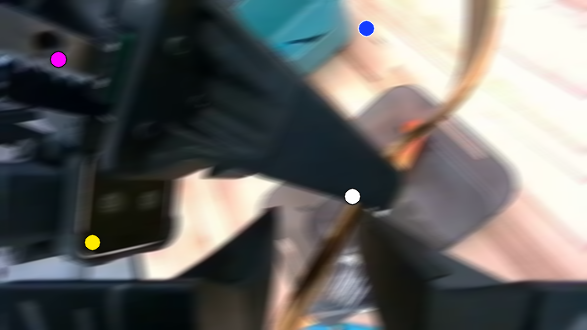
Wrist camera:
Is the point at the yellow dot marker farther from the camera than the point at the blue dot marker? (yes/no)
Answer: No
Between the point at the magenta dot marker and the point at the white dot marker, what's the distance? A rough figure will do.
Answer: ~9 cm
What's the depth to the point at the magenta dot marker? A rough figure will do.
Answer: ~8 cm
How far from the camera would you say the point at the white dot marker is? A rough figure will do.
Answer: ~9 cm
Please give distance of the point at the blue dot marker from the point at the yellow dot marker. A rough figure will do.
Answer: ~42 cm
